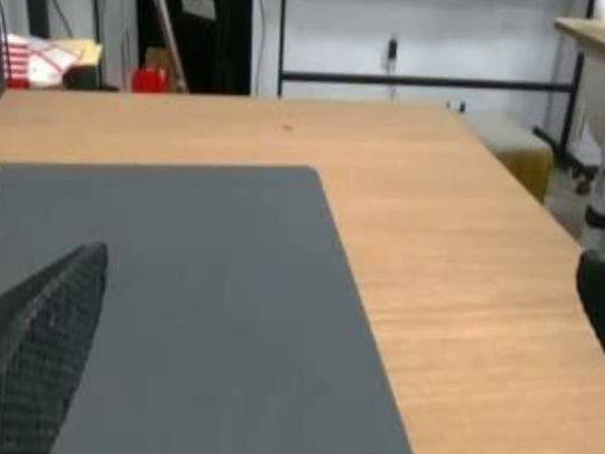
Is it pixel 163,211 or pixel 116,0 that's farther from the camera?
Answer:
pixel 116,0
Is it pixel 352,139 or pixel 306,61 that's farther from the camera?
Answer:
pixel 306,61
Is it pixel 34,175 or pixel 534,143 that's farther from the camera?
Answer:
pixel 534,143
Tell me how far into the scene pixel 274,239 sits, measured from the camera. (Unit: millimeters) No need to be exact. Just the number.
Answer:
496
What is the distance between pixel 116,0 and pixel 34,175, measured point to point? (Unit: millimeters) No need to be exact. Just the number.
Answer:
1873
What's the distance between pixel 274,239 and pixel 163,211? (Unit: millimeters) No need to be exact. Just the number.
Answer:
109
